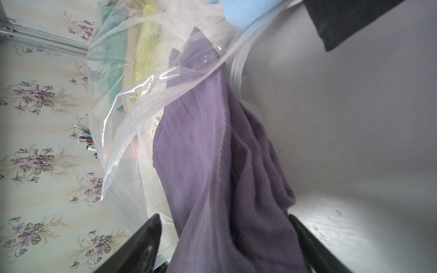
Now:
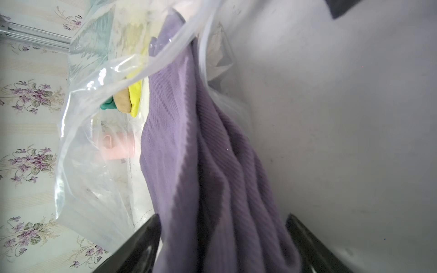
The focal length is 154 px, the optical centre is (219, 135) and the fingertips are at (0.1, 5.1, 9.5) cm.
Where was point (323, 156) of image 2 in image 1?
[320, 145]
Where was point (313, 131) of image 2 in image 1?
[313, 127]
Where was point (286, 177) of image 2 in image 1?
[292, 163]
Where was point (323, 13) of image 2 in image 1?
[320, 46]
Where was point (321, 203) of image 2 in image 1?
[319, 180]
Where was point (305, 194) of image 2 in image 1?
[306, 174]
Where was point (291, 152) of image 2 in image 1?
[296, 144]
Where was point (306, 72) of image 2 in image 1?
[307, 85]
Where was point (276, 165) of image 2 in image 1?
[284, 154]
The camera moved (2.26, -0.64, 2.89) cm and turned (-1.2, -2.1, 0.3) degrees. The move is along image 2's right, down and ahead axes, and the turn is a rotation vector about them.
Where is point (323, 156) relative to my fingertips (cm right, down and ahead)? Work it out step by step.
Same point in image 1: (320, 145)
Lens distortion: small, but non-square pixels can throw off triangulation
Estimated depth ≈ 8.4 cm
Right of the camera = (x - centre x) × depth / focal length = (323 - 219) × 8.4 / 154 = 5.7 cm
Down from the camera = (y - centre y) × depth / focal length = (156 - 135) × 8.4 / 154 = 1.1 cm
Offset = (right, down, depth) - fingertips = (5.7, 1.1, 8.4) - (0.1, 5.1, 9.5) = (5.6, -4.0, -1.1) cm
Between the fingers? no
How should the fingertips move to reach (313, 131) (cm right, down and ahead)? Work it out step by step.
Same point in image 1: (313, 127)
Lens distortion: small
With the camera's turn undone = (313, 127) rotated by (1.2, 2.1, -0.3) degrees = (321, 123)
Parallax in x = 321 - 313 = 8 px, too small to triangulate
Estimated depth ≈ 8.8 cm
Right of the camera = (x - centre x) × depth / focal length = (313 - 219) × 8.8 / 154 = 5.4 cm
Down from the camera = (y - centre y) × depth / focal length = (131 - 135) × 8.8 / 154 = -0.2 cm
Offset = (right, down, depth) - fingertips = (5.4, -0.2, 8.8) - (0.1, 5.1, 9.5) = (5.3, -5.3, -0.7) cm
Between the fingers? no
